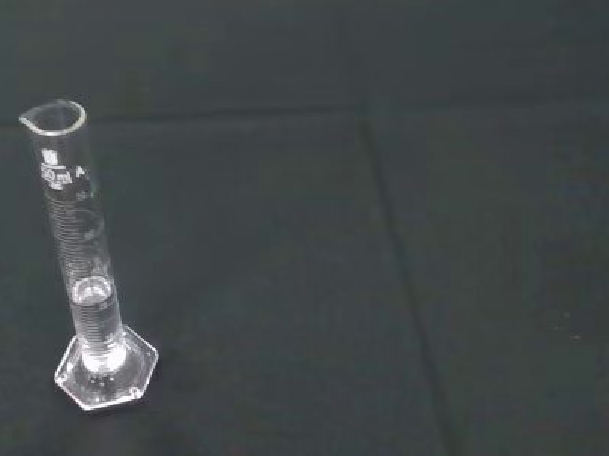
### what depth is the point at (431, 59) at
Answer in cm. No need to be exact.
81 cm

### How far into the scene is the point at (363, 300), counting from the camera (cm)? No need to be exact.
61 cm

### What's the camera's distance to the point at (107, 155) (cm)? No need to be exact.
71 cm

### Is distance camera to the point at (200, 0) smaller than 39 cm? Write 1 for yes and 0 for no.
0

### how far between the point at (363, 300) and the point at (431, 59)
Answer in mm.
293 mm

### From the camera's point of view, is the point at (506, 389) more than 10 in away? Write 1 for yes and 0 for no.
1

